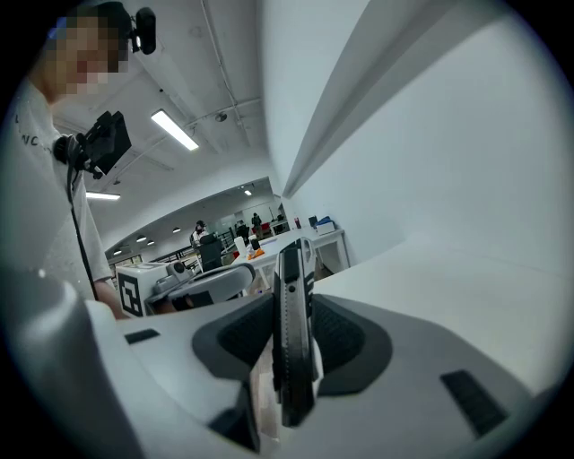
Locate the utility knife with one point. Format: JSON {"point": [292, 269]}
